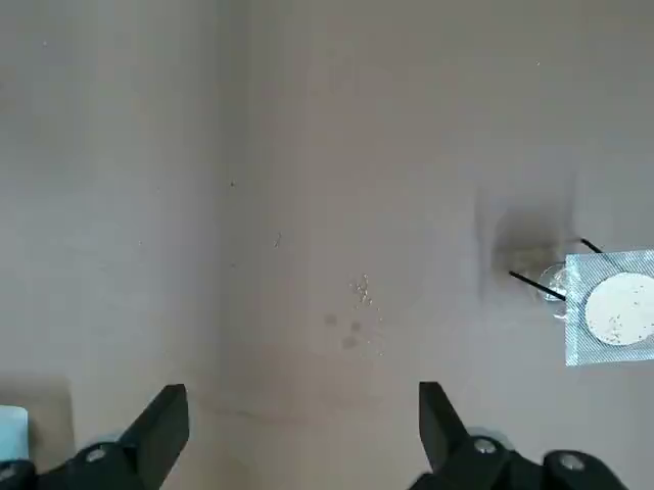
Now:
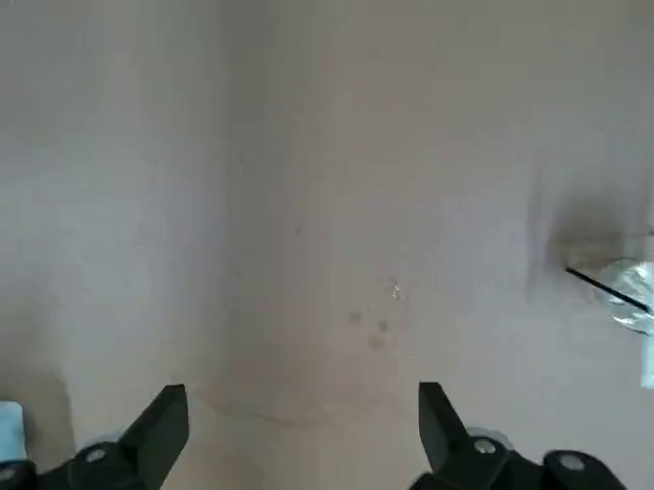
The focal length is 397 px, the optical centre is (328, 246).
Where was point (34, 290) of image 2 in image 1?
[44, 302]
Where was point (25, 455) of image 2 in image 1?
[27, 456]
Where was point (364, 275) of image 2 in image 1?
[337, 282]
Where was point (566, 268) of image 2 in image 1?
[509, 272]
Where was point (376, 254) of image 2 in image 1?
[347, 264]
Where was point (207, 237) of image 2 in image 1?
[200, 251]
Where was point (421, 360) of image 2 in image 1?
[390, 358]
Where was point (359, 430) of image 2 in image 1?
[337, 426]
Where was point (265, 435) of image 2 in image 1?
[251, 433]
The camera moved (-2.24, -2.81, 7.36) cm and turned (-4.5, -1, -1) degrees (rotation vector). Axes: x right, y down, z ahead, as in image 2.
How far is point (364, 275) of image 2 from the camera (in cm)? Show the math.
In image 1: (337, 282)
Lens distortion: small
With the camera's turn undone = (337, 282) rotated by (4.5, 1, 1) degrees = (344, 251)
Disparity in y = 251 - 275 = -24 px
Pixels from centre = 251 - 246 = 5 px
Depth = (focal length · move down - pixels from centre · move ahead) / disparity = (397 · (-2.81) - 5 · 7.36) / (-24) = (-1115.57 - 36.8) / (-24) = -1152.37 / (-24) = 48.0 cm
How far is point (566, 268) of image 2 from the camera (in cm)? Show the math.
In image 1: (509, 272)
Lens distortion: small
With the camera's turn undone = (509, 272) rotated by (4.5, 1, 1) degrees = (517, 244)
Disparity in x = 517 - 566 = -49 px
Pixels from centre = 517 - 328 = 189 px
Depth = (focal length · move right - pixels from centre · move ahead) / disparity = (397 · (-2.24) - 189 · 7.36) / (-49) = (-889.28 - 1391.04) / (-49) = -2280.32 / (-49) = 46.5 cm
